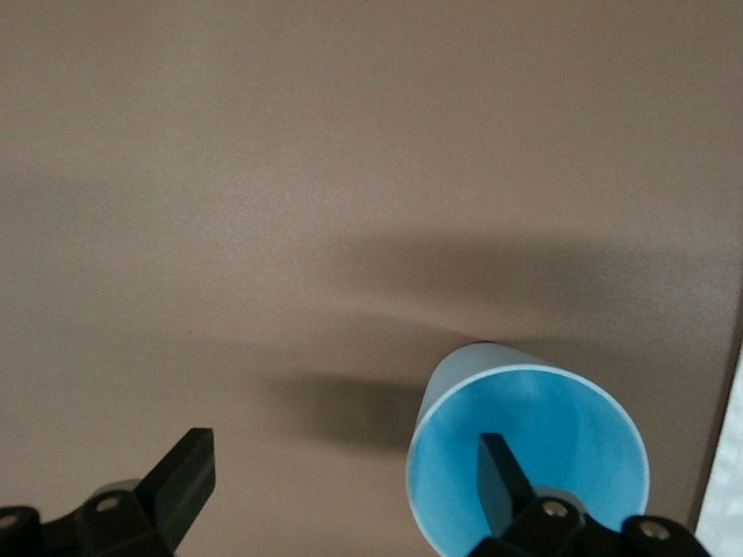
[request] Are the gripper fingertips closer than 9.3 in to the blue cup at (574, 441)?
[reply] yes
